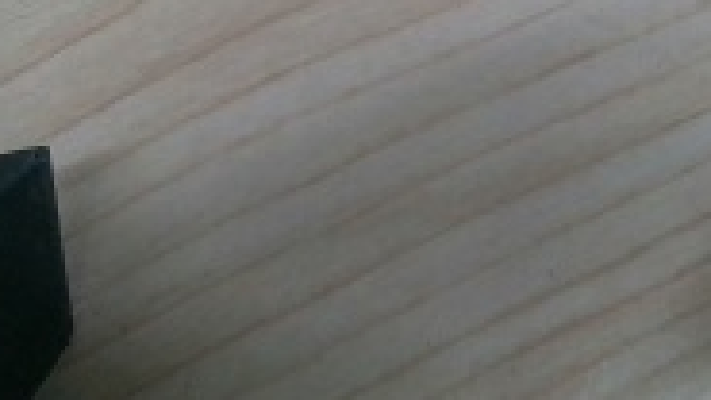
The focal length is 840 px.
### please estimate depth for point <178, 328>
around 113 millimetres

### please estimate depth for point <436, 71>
around 128 millimetres

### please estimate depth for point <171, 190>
around 121 millimetres

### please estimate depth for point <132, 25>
around 132 millimetres

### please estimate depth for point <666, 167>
around 121 millimetres

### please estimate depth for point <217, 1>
around 133 millimetres

